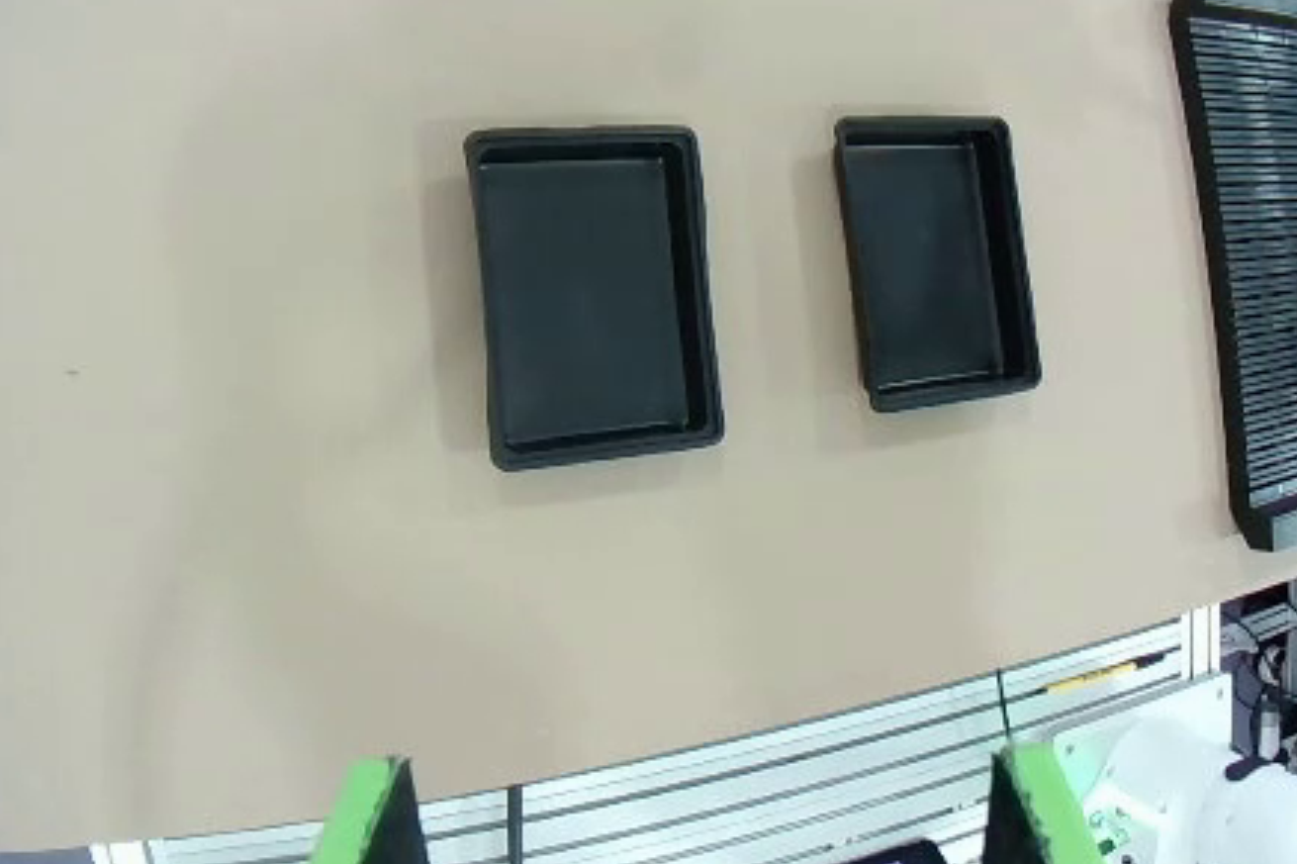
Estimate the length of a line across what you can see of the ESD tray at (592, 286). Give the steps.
Physical size ≈ 19.1 cm
Opposite edges: (578, 128), (608, 459)
Size in the image = sqrt((608 - 578)^2 + (459 - 128)^2) = 332 px
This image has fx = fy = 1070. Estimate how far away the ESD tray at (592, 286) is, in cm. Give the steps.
Distance from the camera = focal length * physical size / size in the image = 1070 * 19.1 / 332 = 61.6 cm
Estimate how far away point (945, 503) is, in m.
0.72
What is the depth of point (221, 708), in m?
0.56
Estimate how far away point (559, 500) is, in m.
0.63
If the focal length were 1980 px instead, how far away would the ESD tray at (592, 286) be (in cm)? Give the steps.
Distance from the camera = focal length * physical size / size in the image = 1980 * 19.1 / 332 = 113.9 cm
